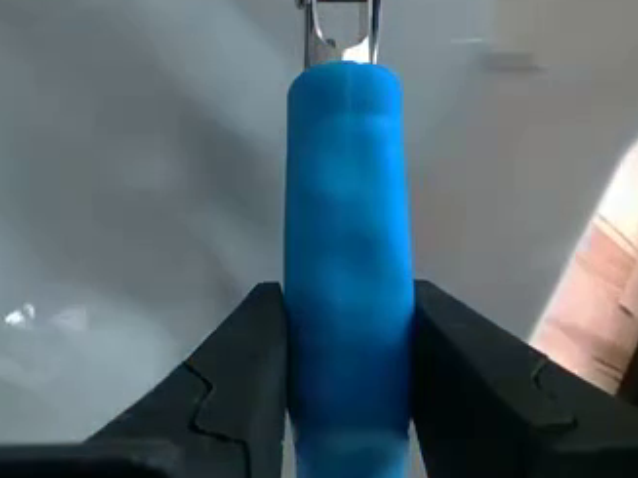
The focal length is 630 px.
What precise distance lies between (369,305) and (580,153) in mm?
81

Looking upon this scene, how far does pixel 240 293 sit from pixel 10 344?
0.181ft

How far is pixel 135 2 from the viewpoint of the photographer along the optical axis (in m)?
0.130

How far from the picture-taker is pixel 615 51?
0.491 feet

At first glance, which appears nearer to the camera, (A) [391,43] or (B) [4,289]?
(B) [4,289]

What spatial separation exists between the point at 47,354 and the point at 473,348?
0.096 m

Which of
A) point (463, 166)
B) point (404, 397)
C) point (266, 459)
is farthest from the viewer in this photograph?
point (463, 166)

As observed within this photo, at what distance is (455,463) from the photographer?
80 mm

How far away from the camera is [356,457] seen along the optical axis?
0.091 m

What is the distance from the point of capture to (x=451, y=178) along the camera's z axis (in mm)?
169

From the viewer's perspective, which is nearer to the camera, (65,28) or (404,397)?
(404,397)

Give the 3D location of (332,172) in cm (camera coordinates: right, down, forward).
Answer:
(0.2, -1.0, 9.5)

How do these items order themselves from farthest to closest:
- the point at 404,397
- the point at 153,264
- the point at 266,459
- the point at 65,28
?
the point at 153,264 > the point at 65,28 > the point at 404,397 > the point at 266,459

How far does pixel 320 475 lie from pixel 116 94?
0.088 metres

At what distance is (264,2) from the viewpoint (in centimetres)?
14.7

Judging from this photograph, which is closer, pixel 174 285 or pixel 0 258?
pixel 0 258

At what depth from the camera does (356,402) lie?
0.090m

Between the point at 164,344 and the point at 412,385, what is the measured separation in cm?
7.5

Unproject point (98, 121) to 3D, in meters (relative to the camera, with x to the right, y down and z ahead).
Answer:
(-0.047, -0.025, 0.131)

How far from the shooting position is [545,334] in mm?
237

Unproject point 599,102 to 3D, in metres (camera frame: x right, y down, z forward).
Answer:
(0.066, -0.032, 0.150)

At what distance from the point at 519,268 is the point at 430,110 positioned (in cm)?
5.6

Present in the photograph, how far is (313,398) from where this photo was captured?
91mm
